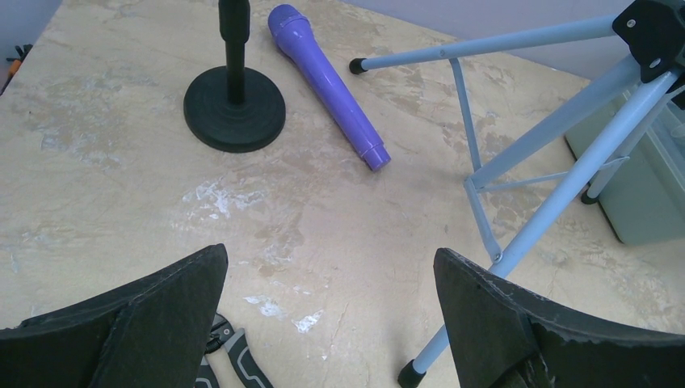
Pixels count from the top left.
the point at (21, 270) vs the point at (289, 83) nearer camera: point at (21, 270)
Euclidean distance the point at (170, 200) to the point at (56, 200) (mm): 94
the point at (68, 175) camera depth (mm): 322
the point at (278, 263) depth (from camera) (mm): 343
the point at (56, 200) distance to camera (mm): 312
lens-to-point at (170, 200) distance (mm): 339
the point at (68, 175) distance from the point at (497, 158) (mm): 412
the point at (497, 158) camera distance (mm): 348
